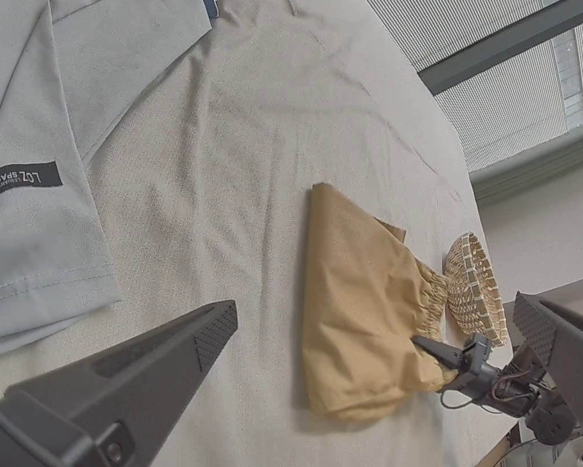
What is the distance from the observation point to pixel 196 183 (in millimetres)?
263

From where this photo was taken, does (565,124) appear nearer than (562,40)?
No

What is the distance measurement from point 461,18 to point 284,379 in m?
1.515

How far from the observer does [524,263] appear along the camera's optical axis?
1657 mm

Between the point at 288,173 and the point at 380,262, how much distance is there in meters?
0.163

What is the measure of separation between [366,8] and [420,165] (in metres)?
0.647

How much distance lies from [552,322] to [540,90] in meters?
1.852

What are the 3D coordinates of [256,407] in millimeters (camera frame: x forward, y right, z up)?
(250, -34, -147)

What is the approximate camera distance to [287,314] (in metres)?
0.305

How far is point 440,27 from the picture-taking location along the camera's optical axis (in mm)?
1035

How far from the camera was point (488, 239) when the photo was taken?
1.859 meters

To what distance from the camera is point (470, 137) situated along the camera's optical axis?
152.2 cm

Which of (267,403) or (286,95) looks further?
(286,95)

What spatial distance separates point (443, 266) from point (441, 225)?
13.4 cm

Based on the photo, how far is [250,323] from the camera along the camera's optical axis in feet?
0.895

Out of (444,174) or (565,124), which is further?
(565,124)

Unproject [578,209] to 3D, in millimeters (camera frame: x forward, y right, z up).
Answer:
(1418, 1886, 43)

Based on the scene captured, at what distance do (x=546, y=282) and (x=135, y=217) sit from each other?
2215 mm

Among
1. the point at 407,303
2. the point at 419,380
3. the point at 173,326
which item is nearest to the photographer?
the point at 173,326

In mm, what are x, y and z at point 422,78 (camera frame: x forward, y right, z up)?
(1285, 659, 790)

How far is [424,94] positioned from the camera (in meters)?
1.075

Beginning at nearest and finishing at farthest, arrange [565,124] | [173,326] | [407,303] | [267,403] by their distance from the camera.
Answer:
[173,326]
[267,403]
[407,303]
[565,124]

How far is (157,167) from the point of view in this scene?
23.9cm
